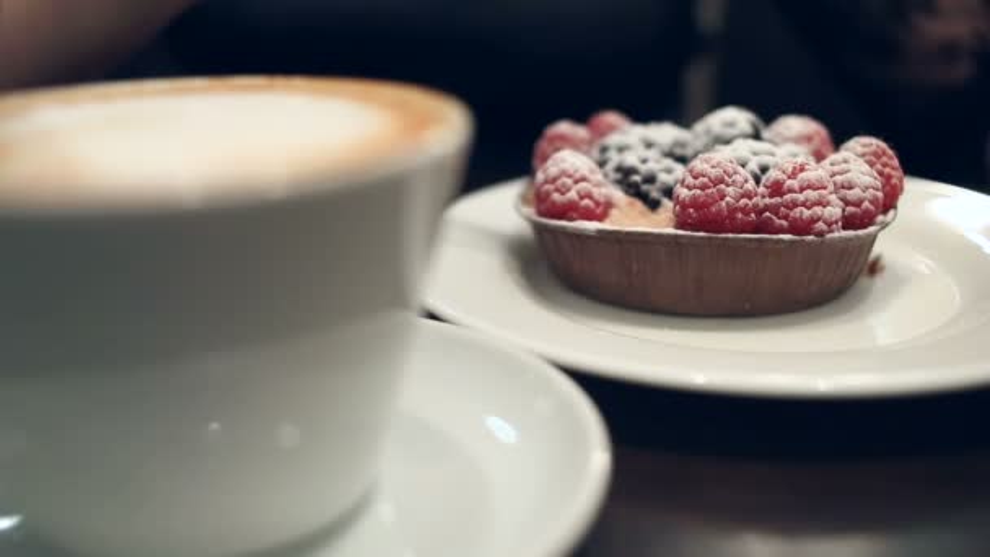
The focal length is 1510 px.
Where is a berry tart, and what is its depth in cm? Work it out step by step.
Position in the image: (710, 210)
Edge pixels: (518, 207), (896, 214)
Apparent span = sqrt((896 - 518)^2 + (214 - 207)^2) = 378 px
Real span ≈ 9.0 cm
Distance = focal length * real span / apparent span = 1510 * 9.0 / 378 = 36.0 cm
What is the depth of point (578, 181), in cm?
37.5
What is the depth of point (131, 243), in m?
0.223
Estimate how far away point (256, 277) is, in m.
0.231
